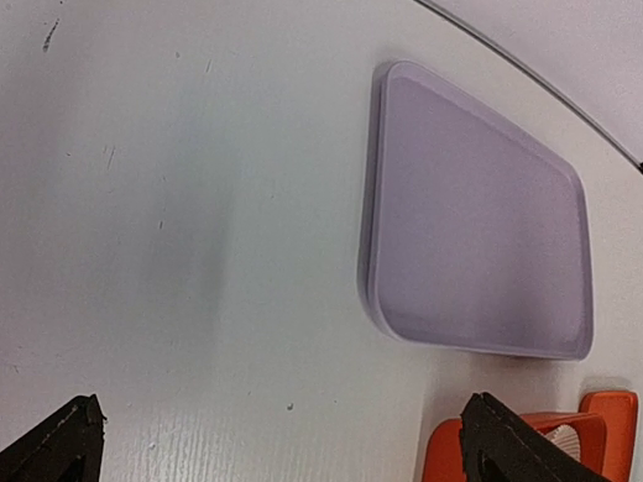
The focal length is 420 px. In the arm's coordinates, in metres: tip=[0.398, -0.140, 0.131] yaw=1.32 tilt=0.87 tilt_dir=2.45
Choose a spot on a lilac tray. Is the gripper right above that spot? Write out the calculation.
Lilac tray: at (480, 261)
Where the gripper would land: (172, 383)
Gap right in the picture ≈ 0.232 m
Gap up in the picture ≈ 0.081 m
Picture right, in the arm's axes = (cos(yaw), sin(yaw)) = (cos(1.32), sin(1.32)) = (0.248, 0.969)
Picture up, in the arm's axes = (-sin(yaw), cos(yaw)) = (-0.969, 0.248)
Move = gap right × picture right + gap up × picture up = 0.232 × (0.248, 0.969) + 0.081 × (-0.969, 0.248) = (-0.021, 0.245) m
New position = tip + move = (0.398, -0.140) + (-0.021, 0.245) = (0.377, 0.105) m
Distance to move = √((-0.021)² + 0.245²) = 0.246 m
Lined up (within 0.02 m)? 0.246 ≥ 0.02, so no
